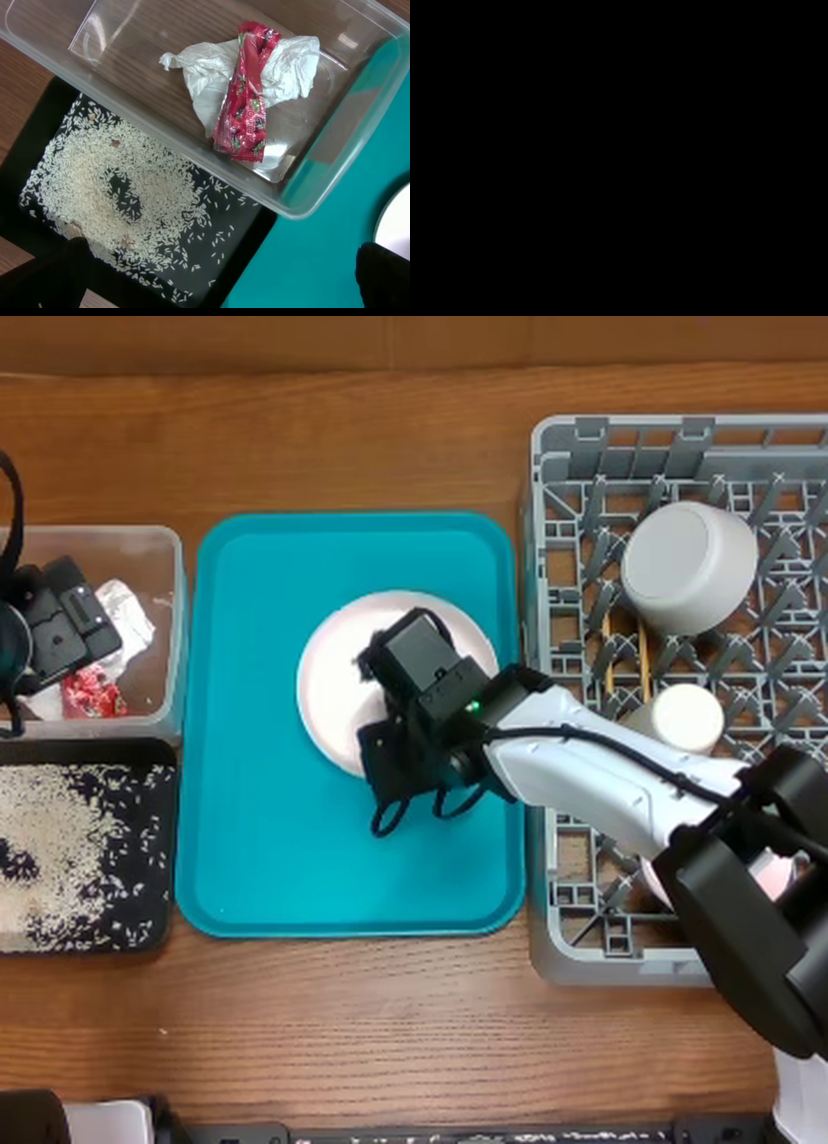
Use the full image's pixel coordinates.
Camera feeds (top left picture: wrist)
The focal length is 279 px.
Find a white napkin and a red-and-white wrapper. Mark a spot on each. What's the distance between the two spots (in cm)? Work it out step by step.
White napkin: pixel (200, 72), depth ≈ 26.5 cm
Red-and-white wrapper: pixel (246, 95), depth ≈ 25.8 cm
Offset in the image plane ≈ 4.9 cm
Depth offset = 26.5 − 25.8 = 0.7 cm
Total distance = √(offset in the image plane² + depth offset²) = √(4.9² + 0.7²) = 4.9 cm
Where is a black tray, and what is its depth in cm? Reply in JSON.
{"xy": [11, 196], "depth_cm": 31.1}
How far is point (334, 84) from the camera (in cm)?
31.6
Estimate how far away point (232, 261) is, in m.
0.324
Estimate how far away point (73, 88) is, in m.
0.307
